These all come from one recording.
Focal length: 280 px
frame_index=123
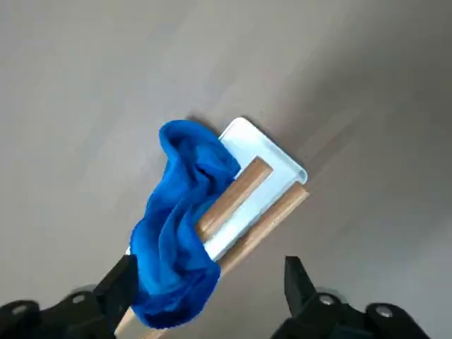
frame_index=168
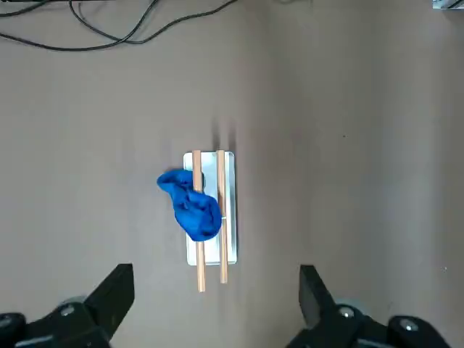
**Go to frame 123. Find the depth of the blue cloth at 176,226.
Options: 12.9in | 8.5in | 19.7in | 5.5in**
8.5in

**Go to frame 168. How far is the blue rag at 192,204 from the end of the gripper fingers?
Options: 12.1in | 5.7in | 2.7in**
12.1in

